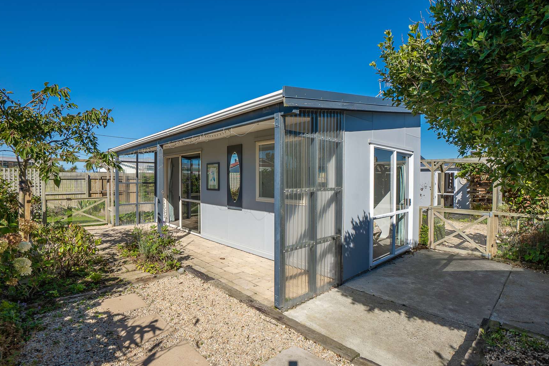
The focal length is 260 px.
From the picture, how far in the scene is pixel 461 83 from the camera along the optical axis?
1.68 meters

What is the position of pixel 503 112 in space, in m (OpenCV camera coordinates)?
(1.53, -0.47, 1.74)

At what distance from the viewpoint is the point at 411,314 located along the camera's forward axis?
322 centimetres

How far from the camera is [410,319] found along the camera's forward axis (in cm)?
310

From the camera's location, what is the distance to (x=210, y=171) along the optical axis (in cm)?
693

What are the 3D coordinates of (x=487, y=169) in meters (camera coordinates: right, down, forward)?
(1.74, -0.10, 2.11)

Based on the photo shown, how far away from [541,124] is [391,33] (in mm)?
1407

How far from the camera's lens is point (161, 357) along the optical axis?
2.42 m

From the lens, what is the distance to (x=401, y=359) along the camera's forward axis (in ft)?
7.84

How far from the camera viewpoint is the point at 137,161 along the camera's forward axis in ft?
30.7

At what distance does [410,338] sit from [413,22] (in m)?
3.28

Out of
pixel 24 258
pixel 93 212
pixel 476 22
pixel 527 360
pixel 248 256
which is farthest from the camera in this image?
pixel 93 212

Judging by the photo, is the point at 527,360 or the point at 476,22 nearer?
the point at 476,22

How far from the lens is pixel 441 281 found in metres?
4.27

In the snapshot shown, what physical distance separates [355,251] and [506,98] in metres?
3.18

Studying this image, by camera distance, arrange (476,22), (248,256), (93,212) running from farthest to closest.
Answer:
(93,212)
(248,256)
(476,22)

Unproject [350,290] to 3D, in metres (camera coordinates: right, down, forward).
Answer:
(1.16, 1.63, 3.93)

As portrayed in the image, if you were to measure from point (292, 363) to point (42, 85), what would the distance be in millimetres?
4751

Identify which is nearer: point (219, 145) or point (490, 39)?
point (490, 39)

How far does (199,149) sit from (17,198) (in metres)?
3.79

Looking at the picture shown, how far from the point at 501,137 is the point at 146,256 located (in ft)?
17.4

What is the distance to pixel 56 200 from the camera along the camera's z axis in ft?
29.5

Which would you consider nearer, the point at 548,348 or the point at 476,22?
the point at 476,22
